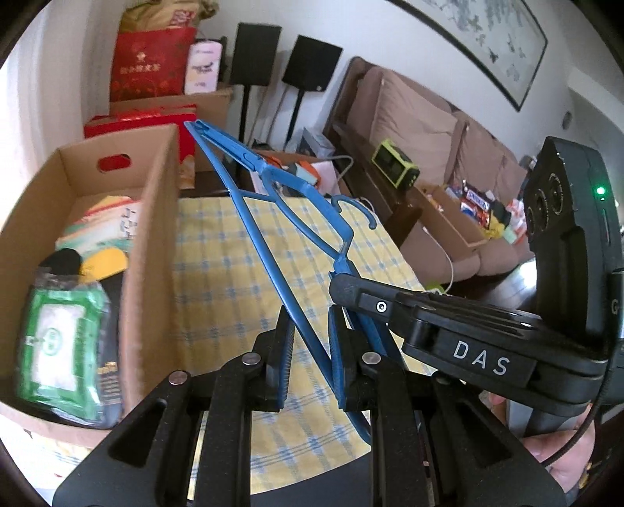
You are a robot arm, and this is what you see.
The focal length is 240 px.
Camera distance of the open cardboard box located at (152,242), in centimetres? 16.9 centimetres
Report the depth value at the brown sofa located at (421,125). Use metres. 0.880 metres
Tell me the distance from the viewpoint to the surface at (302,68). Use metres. 0.707 metres
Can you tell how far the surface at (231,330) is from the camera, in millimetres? 239 millimetres
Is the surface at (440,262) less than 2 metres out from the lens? Yes
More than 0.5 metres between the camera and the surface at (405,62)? Yes
